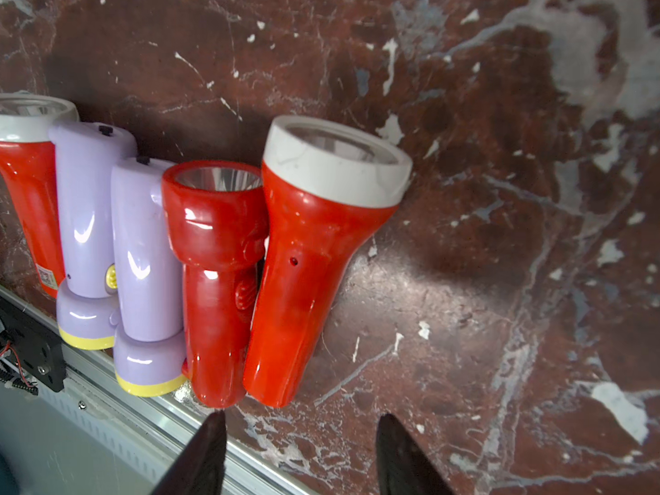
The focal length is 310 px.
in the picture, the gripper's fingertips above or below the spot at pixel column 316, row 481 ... above
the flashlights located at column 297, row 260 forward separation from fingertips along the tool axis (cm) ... 3.0
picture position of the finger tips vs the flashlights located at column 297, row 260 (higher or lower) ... lower
